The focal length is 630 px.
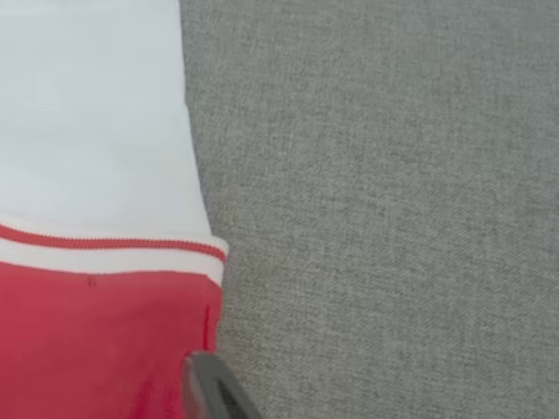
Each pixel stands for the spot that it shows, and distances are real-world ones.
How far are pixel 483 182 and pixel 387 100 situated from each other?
37 millimetres

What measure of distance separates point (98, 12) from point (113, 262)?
0.094 meters

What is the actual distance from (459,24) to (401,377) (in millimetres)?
124

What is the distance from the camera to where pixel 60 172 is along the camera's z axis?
0.574 feet

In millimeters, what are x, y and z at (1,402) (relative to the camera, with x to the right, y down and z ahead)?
(-64, 44, 137)

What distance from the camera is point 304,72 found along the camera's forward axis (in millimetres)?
216

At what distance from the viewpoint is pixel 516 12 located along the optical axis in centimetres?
25.1

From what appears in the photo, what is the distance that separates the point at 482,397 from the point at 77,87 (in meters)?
0.140

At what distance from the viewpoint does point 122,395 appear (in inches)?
5.66

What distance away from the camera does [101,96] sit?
19.4 cm

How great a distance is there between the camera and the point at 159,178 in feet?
0.595

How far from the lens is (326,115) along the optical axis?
20.8cm

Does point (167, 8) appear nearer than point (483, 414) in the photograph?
No

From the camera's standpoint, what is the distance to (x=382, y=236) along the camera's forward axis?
0.624ft

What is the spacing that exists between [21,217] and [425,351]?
0.111 meters

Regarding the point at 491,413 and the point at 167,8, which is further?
the point at 167,8

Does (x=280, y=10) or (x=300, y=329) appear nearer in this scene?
(x=300, y=329)

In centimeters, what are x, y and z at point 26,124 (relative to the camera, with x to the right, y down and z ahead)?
(-7.2, -2.7, 18.2)

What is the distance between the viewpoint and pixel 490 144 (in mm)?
215

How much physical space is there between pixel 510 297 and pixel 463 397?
0.032m

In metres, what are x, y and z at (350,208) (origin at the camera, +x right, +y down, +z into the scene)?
(0.018, 0.000, 0.193)
